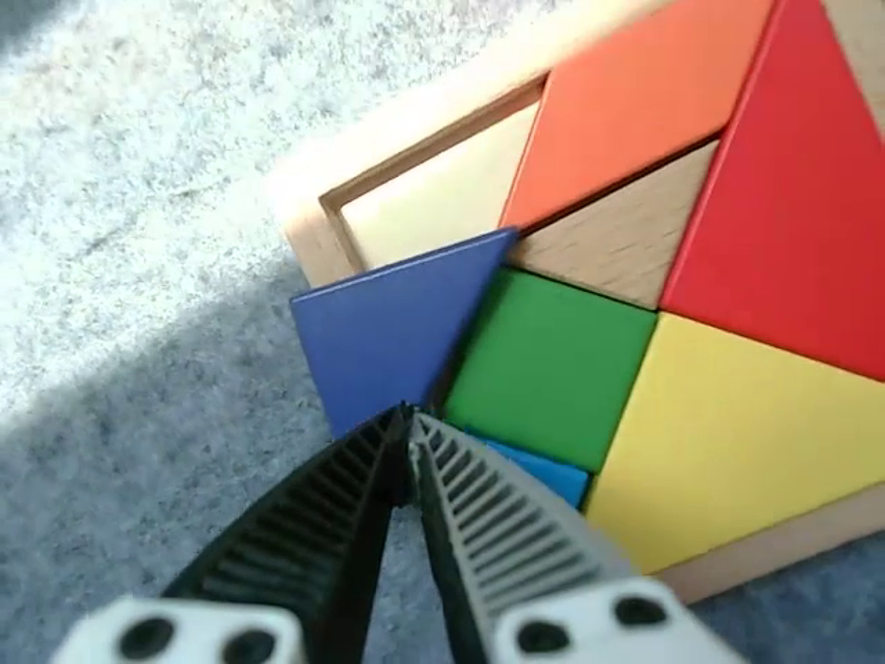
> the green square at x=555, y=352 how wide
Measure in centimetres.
It's about 3.4 centimetres across.
